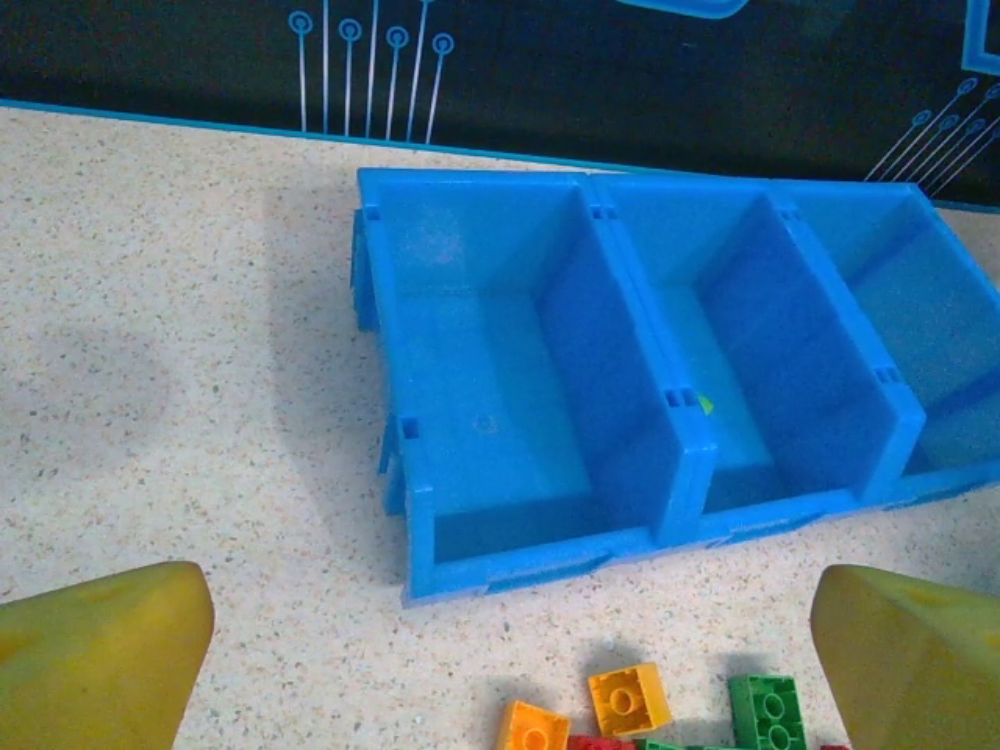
Q1. To place a caption next to the orange lego located at (630, 699) outside the gap between the orange lego located at (630, 699) and the gripper, should it sit to the left or right of the orange lego located at (630, 699)?
A1. Right

Q2. Swinging the camera to the left, is the green brick located at (766, 702) lost from view earlier or later than the middle of the current shot?
A2. Earlier

